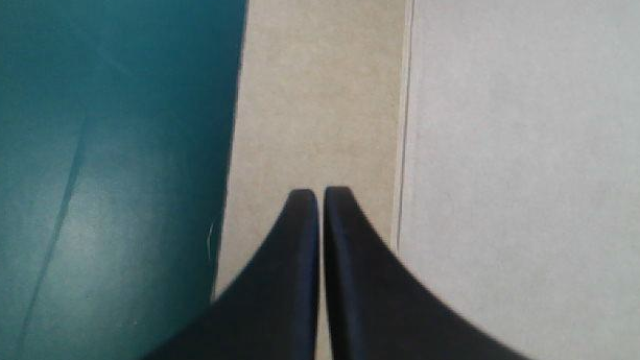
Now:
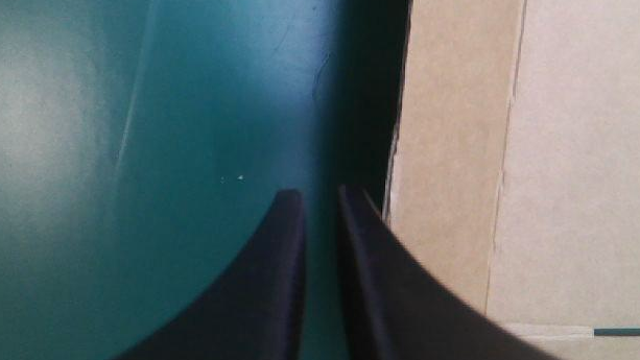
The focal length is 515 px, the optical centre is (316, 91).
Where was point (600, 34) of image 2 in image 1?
[474, 184]
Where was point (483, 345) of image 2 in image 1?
on the gripper
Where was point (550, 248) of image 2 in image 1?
out of view
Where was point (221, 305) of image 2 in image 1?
on the gripper
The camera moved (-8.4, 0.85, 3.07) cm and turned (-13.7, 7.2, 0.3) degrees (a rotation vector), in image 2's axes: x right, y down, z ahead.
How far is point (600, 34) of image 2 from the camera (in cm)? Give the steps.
In image 1: (474, 184)
Lens distortion: small
With the camera's turn undone = (474, 184) rotated by (13.7, -7.2, -0.3) degrees = (404, 58)
Disparity in x = 404 - 600 = -196 px
Pixels from centre = 404 - 316 = 88 px
Depth = (focal length * move right - pixels from centre * move ahead) / disparity = (515 * (-8.4) - 88 * 3.07) / (-196) = (-4326 - 270.16) / (-196) = -4596.16 / (-196) = 23.4 cm
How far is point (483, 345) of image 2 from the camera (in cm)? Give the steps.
In image 1: it moves with the camera, so can't triangulate
Depth by eye ~ 6.1 cm
